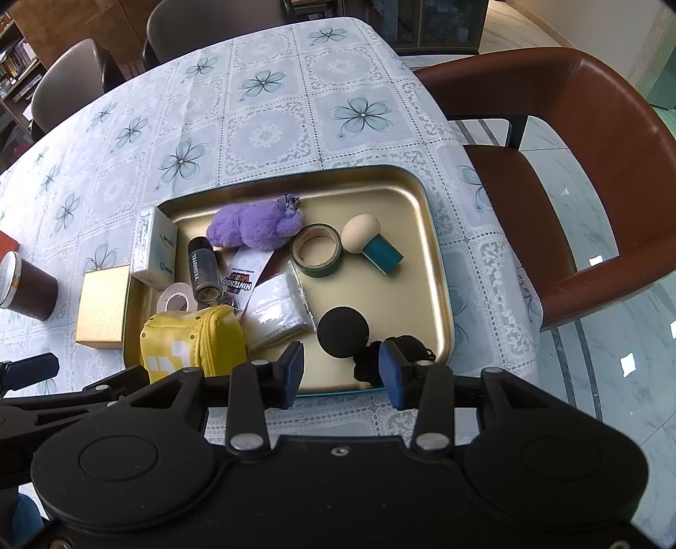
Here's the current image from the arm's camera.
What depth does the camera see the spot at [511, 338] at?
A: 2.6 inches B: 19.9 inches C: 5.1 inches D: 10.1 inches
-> D
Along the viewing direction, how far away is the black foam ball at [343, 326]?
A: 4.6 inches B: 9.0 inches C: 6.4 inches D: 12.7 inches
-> B
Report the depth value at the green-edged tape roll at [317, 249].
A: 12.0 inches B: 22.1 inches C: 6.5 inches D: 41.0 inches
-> A
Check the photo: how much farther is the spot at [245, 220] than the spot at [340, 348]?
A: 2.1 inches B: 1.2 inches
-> A
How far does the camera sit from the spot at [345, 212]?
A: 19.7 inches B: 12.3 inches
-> B
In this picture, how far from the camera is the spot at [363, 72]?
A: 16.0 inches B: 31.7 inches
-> A
